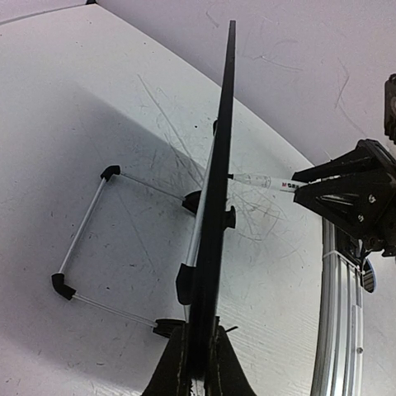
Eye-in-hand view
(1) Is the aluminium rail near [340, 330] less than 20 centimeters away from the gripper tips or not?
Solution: no
